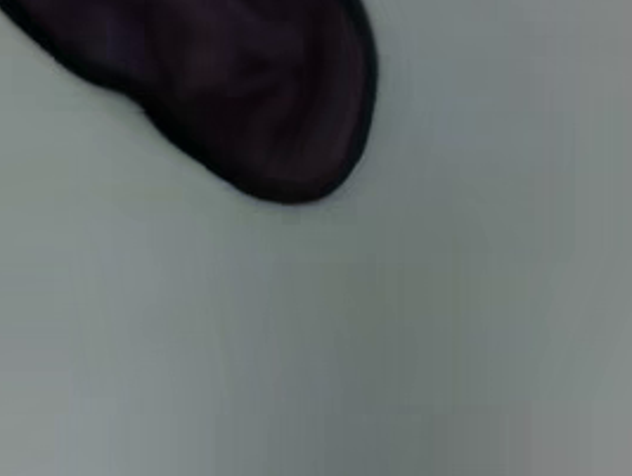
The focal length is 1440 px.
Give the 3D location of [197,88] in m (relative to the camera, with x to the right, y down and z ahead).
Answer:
(-0.040, -0.051, 0.490)

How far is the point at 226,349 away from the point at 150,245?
4.4 centimetres

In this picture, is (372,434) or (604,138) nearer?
(372,434)

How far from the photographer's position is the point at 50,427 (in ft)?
1.529

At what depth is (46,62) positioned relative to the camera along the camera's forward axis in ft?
1.651

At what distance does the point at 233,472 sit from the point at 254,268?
7.0 centimetres

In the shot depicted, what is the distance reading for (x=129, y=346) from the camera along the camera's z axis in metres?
0.477

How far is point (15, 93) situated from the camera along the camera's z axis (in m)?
0.498

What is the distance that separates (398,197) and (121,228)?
9.7 cm

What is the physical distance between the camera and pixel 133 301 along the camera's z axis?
48.2 cm

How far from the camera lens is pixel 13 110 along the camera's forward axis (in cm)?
49.6

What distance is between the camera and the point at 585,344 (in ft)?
1.641

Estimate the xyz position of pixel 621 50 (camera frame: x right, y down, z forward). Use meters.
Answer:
(0.110, -0.068, 0.536)

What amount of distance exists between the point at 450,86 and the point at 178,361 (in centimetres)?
14.1

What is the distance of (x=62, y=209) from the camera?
0.488 m

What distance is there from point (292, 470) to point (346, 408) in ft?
0.091

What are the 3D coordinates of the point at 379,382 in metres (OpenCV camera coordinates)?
(0.021, 0.049, 0.486)

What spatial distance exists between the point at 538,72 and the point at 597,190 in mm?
48

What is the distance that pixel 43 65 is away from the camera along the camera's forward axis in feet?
1.650
